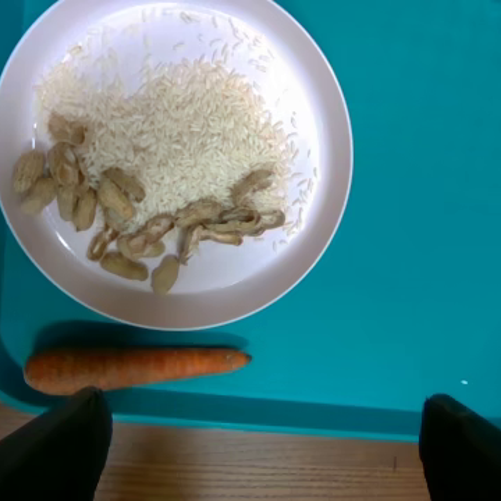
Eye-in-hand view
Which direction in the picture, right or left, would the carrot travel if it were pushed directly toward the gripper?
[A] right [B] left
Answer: A
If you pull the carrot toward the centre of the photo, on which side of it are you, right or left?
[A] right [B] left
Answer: A
